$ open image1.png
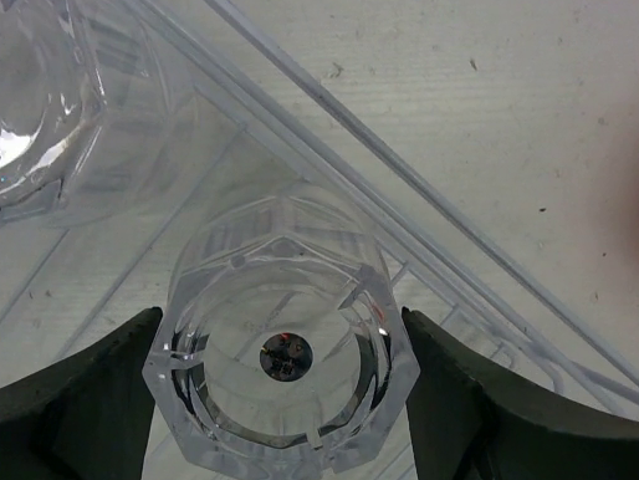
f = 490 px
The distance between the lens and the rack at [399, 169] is 22 cm.
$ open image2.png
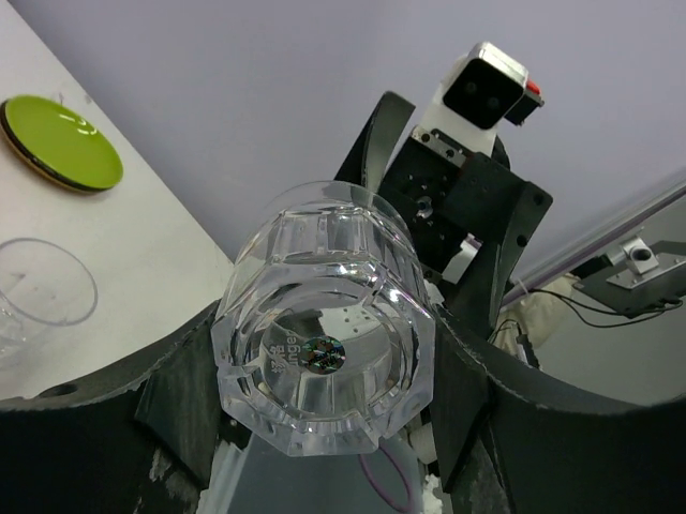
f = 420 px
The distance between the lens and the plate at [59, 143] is 56 cm.
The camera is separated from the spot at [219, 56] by 73 cm.
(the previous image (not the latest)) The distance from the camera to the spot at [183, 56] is 20 cm.
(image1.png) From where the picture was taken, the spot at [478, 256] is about 23 cm away.
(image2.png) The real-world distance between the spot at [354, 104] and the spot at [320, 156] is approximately 11 cm.
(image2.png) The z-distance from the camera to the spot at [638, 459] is 4 cm.
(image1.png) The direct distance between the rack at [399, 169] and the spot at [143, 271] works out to 13 cm.
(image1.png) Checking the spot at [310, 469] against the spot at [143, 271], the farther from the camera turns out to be the spot at [143, 271].
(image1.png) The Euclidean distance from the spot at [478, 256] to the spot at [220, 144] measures 13 cm.
